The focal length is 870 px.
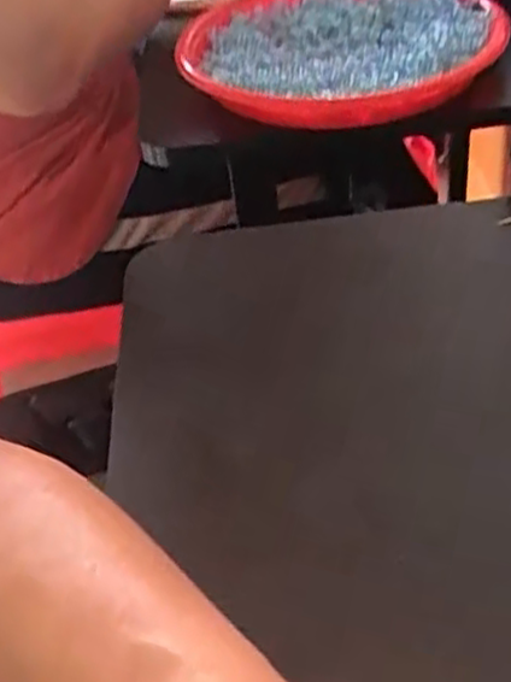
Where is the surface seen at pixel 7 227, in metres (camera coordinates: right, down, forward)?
(-0.239, -0.110, 0.853)

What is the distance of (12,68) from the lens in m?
0.685

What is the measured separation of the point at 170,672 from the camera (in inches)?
8.82

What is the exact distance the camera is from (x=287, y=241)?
47.7 centimetres

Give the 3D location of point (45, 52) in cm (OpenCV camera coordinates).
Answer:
(-16.0, -22.1, 67.3)

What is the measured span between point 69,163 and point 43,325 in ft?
1.148

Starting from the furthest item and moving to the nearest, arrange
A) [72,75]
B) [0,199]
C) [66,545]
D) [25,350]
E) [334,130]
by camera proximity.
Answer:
1. [25,350]
2. [0,199]
3. [72,75]
4. [334,130]
5. [66,545]

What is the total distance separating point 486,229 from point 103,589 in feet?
1.014

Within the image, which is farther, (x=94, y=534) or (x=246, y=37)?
(x=246, y=37)

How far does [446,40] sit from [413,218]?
0.664 ft

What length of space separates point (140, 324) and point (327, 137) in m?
0.255

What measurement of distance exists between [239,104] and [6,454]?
13.43 inches

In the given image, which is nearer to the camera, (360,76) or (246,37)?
(360,76)

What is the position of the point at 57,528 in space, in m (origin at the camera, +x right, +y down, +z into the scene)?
(-0.066, 0.062, 0.294)

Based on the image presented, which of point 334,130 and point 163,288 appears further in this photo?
point 334,130

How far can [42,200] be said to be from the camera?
874mm

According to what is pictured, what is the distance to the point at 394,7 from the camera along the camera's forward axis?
0.696 metres

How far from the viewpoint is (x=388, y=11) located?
702mm

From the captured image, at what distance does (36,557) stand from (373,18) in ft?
1.902

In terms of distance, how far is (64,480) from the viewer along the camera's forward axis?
32.5 cm

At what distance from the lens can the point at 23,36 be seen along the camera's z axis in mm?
671

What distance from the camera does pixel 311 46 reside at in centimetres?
66.3

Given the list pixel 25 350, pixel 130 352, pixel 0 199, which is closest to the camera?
pixel 130 352
